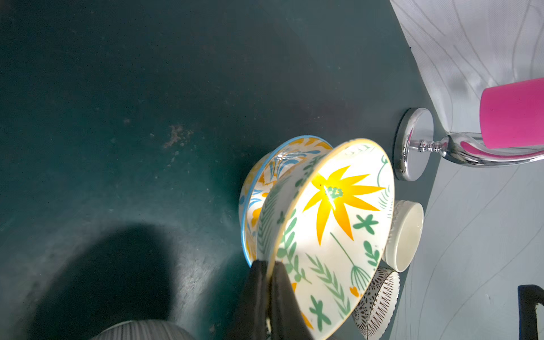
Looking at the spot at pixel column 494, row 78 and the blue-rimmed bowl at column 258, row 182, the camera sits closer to the blue-rimmed bowl at column 258, row 182.
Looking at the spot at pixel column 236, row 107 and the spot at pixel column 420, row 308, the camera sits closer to the spot at pixel column 236, row 107.
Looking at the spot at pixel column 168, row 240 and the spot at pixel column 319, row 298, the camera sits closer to the spot at pixel column 319, row 298.
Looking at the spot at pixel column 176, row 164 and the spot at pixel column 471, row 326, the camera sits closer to the spot at pixel column 176, row 164.
